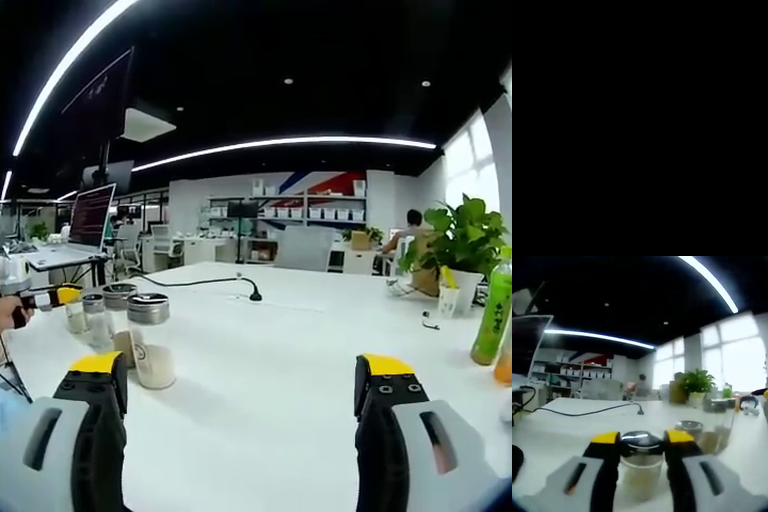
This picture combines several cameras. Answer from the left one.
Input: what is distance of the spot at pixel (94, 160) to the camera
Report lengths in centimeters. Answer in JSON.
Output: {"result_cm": 318.9}
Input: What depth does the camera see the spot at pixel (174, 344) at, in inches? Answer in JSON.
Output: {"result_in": 14.2}
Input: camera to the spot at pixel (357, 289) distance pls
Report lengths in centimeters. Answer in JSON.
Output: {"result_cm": 80.0}
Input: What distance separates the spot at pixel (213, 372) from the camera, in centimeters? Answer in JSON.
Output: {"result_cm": 29.2}
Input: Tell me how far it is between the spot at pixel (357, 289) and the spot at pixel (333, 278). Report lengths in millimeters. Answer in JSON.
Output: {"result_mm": 210}
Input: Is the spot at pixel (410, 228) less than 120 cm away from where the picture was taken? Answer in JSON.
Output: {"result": false}
